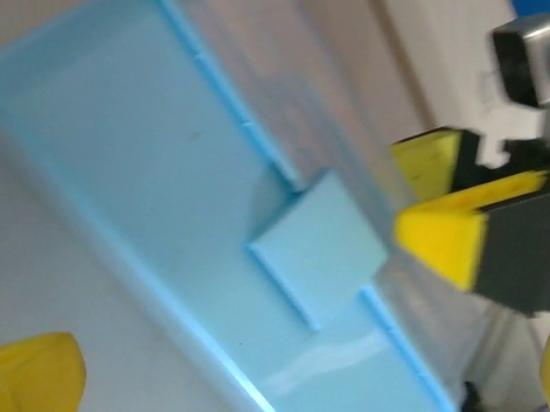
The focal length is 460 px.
The surface at (113, 47) appears at a camera distance of 16.4 cm.
A straight line from the surface at (287, 372) to the surface at (489, 62) would be 51.7 cm long.
Relative to the camera, the surface at (77, 140) sits at a depth of 15.8 cm.
The depth at the surface at (450, 360) is 24.0 cm.
Between the surface at (113, 47) and the surface at (249, 62), the distance is 5.2 cm.
